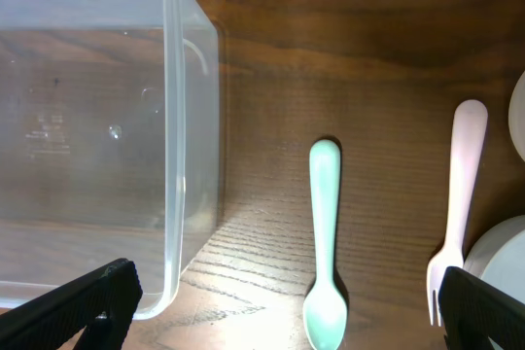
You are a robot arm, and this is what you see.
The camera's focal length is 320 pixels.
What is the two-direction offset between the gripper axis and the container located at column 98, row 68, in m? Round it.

Left 0.15 meters / up 0.04 meters

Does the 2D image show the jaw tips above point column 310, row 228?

No

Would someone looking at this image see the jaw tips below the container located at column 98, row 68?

Yes

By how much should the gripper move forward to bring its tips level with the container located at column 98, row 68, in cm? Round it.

~19 centimeters

